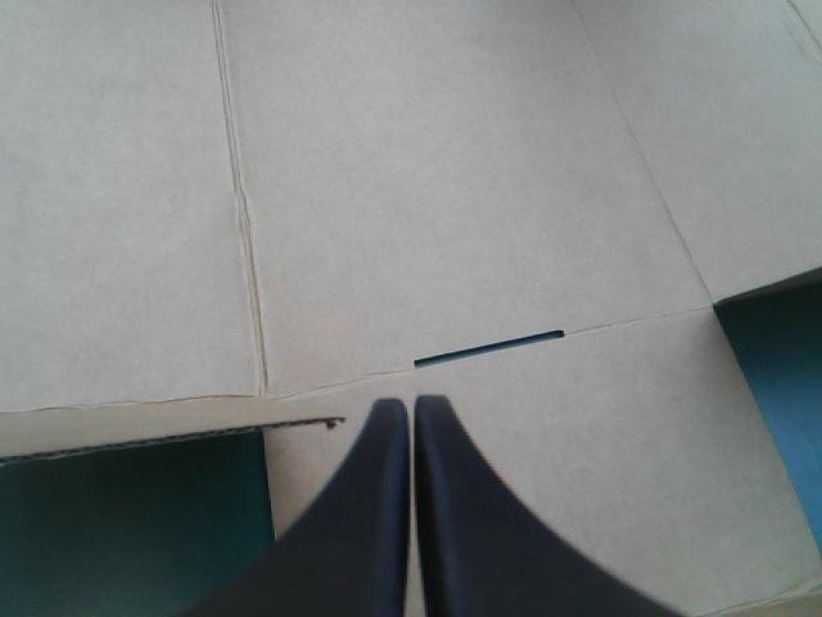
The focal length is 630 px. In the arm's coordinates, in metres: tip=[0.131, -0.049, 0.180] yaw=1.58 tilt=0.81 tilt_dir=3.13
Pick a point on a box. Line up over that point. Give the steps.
Box: pixel (450, 193)
Spot straight below the gripper: (408, 505)
Offset right in the picture ~ 0.021 m
Offset up in the picture ~ 0.126 m
Picture right, in the arm's axes = (cos(yaw), sin(yaw)) = (cos(1.58), sin(1.58)) = (-0.009, 1.000)
Picture up, in the arm's axes = (-sin(yaw), cos(yaw)) = (-1.000, -0.009)
Move = offset right * picture right + offset up * picture up = 0.021 * (-0.009, 1.000) + 0.126 * (-1.000, -0.009) = (-0.126, 0.020) m
Target = tip + move = (0.131, -0.049) + (-0.126, 0.020) = (0.005, -0.029) m
Distance to move = sqrt((-0.126)**2 + 0.020**2) = 0.128 m
Already lined up (within 0.02 m)? 0.128 >= 0.02, so no
